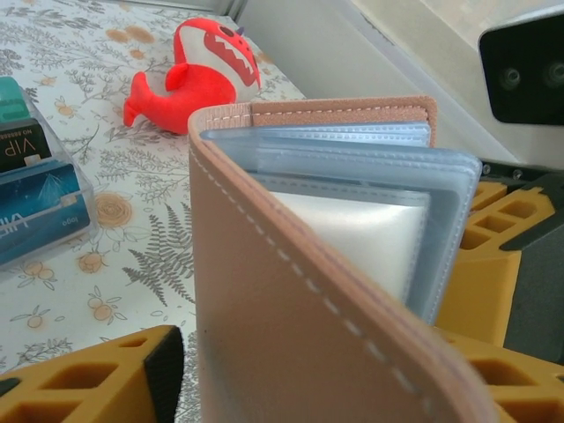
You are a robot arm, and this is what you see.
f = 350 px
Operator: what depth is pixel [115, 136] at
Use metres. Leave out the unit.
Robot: 0.375
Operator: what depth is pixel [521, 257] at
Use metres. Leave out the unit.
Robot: 0.103
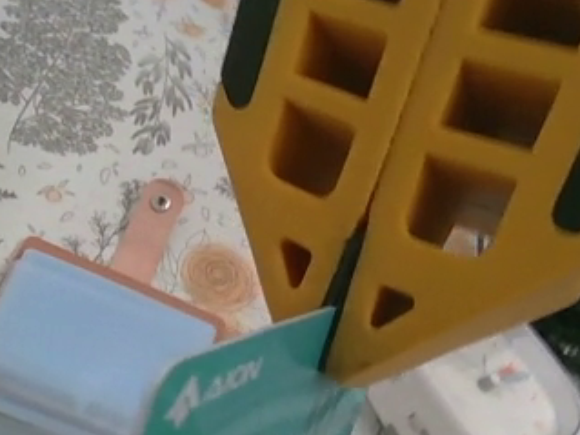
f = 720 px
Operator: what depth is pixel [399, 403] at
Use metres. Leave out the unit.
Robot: 0.325
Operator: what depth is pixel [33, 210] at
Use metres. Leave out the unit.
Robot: 0.344
